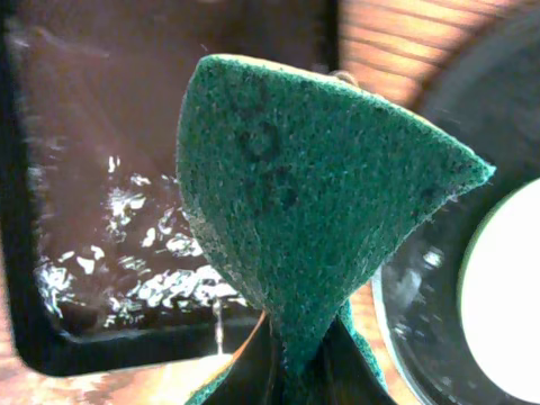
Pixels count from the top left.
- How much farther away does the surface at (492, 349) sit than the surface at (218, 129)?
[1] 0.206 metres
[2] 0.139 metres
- 1
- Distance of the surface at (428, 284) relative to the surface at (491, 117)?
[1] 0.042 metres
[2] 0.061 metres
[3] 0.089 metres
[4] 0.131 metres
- 4
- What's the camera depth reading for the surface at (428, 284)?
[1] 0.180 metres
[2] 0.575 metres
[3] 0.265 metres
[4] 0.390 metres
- 3
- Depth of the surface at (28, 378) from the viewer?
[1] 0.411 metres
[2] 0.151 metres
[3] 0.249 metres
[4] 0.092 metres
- 3
